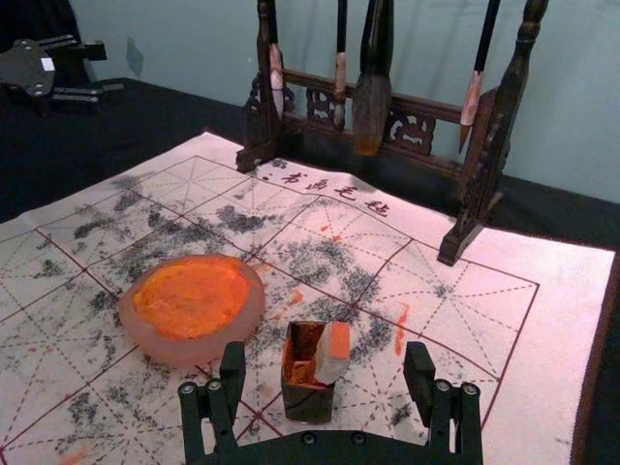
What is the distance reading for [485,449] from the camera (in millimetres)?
194

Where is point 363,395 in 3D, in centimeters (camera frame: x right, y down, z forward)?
(3.3, 9.5, 22.0)

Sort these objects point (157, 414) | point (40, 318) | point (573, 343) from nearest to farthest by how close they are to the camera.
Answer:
1. point (157, 414)
2. point (573, 343)
3. point (40, 318)

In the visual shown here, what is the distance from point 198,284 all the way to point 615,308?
289 mm

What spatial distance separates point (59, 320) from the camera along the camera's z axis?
0.275 m

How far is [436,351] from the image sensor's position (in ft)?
0.774

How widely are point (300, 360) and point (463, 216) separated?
6.39 inches

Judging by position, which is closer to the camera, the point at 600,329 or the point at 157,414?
the point at 157,414

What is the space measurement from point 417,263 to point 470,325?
6.5cm

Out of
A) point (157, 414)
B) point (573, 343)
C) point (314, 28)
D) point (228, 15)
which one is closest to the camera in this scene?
point (157, 414)

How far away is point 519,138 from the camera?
0.387 meters

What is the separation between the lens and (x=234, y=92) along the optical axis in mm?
621

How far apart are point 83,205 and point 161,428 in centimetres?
28.1

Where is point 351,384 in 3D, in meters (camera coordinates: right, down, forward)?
(0.026, 0.090, 0.226)

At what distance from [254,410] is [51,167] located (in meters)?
0.422

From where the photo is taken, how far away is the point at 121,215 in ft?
1.253

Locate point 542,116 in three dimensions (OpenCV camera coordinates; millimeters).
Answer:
(228, -112, 365)

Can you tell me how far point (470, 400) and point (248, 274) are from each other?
18.3 centimetres

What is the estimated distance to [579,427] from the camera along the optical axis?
20.0 centimetres

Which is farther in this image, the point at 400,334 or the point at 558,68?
the point at 558,68

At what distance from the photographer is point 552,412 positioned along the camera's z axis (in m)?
0.207

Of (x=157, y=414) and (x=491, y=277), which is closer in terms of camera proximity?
(x=157, y=414)

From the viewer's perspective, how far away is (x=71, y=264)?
0.320 meters
